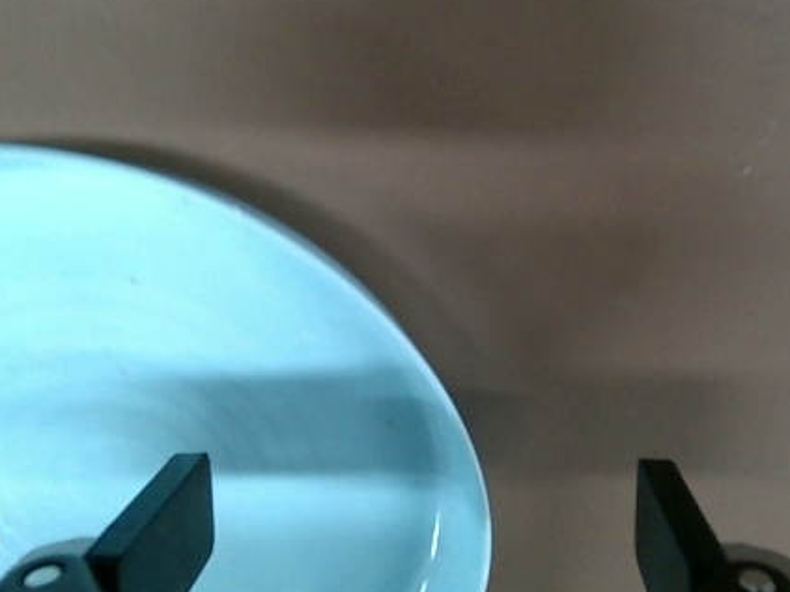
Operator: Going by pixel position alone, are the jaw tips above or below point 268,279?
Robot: The jaw tips appear below point 268,279 in the picture.
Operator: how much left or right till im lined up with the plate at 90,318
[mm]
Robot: 77 mm left, approximately.
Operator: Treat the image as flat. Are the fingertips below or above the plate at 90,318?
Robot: In the image, the fingertips are below the plate at 90,318.
